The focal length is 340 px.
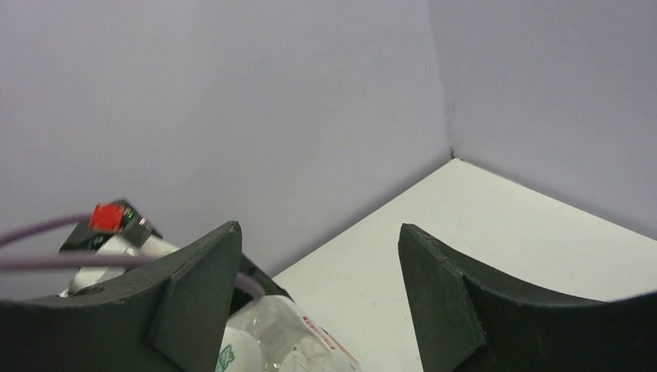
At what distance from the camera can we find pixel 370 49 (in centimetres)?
71.6

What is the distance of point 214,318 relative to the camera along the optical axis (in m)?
0.107

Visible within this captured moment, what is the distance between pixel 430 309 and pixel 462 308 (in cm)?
2.4

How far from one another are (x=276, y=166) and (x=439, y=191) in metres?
0.427

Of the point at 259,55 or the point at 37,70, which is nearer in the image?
the point at 37,70

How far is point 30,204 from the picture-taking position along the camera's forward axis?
539 mm

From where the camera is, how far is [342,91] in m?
0.723

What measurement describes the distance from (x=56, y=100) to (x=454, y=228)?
0.776 metres

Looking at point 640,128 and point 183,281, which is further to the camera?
point 640,128

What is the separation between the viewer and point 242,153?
671 mm

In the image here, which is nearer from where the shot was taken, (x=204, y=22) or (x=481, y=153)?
(x=204, y=22)

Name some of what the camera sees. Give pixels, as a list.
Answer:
- cap (236, 353)

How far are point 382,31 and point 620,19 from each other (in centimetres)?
39.4

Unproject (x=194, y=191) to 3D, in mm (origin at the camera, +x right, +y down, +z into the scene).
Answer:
(-257, 11, 655)

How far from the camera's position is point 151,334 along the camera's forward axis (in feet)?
0.224

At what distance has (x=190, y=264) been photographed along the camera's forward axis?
93 mm

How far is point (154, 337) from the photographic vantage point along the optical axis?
70 mm

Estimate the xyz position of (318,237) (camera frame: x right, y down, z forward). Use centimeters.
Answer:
(-1.8, 13.1, 85.2)
